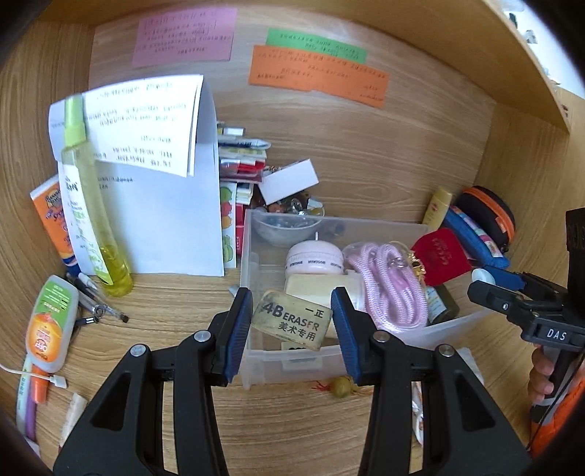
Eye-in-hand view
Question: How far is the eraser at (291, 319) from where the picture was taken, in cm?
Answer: approx. 11.0 cm

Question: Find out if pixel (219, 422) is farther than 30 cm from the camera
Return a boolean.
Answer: false

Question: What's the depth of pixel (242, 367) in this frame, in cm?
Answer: approx. 12.1 cm

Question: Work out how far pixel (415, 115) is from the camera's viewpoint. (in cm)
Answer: approx. 30.9 cm

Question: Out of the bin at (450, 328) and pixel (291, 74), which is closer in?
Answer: the bin at (450, 328)

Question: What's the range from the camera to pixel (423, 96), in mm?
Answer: approx. 287 mm

